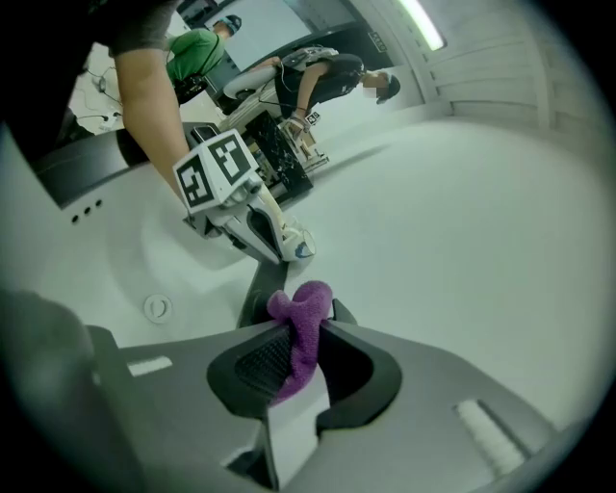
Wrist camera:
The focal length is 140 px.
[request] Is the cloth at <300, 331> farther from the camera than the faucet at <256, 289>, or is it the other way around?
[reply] The faucet.
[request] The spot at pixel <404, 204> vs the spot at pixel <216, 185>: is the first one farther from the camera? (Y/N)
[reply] Y.
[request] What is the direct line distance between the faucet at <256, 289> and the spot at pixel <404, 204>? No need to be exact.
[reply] 455mm.
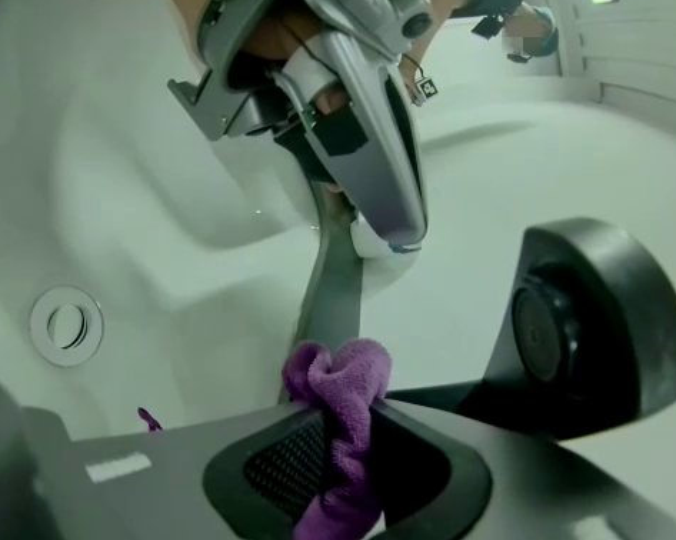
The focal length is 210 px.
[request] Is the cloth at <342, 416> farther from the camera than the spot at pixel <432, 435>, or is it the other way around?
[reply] The cloth at <342, 416>.
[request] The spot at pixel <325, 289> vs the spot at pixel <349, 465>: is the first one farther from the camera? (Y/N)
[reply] Y.
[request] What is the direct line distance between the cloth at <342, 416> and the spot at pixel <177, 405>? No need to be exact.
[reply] 143mm.
